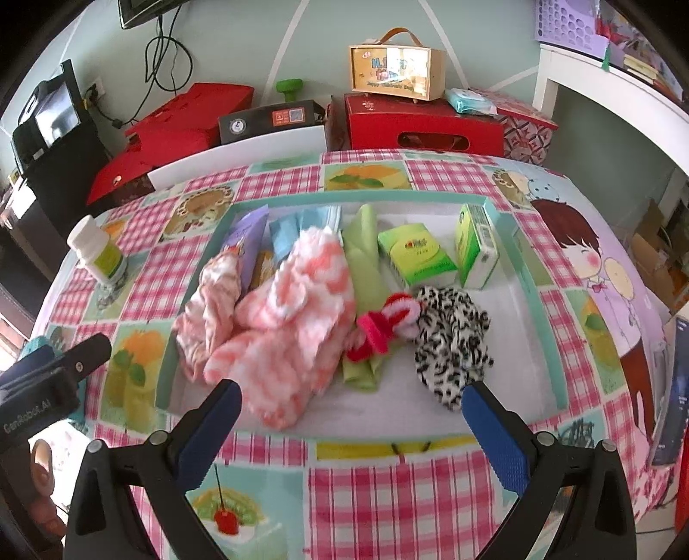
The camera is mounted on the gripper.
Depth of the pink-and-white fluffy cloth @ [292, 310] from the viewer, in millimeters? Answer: It's 142mm away.
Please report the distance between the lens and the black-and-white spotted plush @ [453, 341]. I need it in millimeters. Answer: The black-and-white spotted plush @ [453, 341] sits about 147mm away.
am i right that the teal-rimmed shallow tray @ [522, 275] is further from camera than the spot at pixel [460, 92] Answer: no
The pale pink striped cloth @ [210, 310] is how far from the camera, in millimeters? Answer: Depth: 155mm.
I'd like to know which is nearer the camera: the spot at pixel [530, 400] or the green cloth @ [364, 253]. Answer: The spot at pixel [530, 400] is closer.
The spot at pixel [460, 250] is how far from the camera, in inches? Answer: Somewhere near 8.3in.
